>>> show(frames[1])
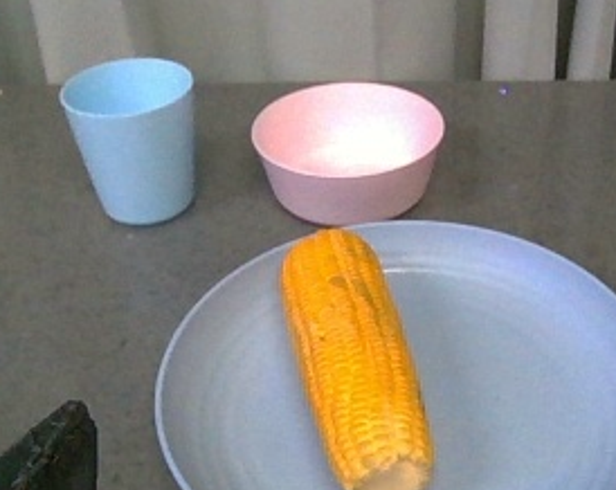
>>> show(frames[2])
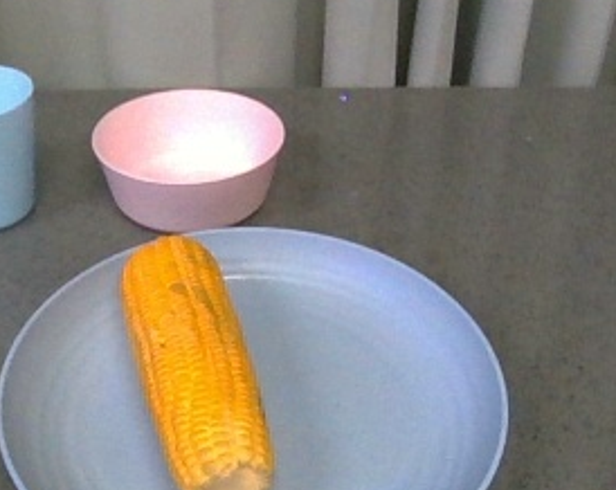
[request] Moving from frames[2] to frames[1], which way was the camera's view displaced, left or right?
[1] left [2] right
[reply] 1
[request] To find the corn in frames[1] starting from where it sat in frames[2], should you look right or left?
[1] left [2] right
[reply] 2
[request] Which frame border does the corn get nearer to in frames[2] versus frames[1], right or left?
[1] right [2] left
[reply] 2
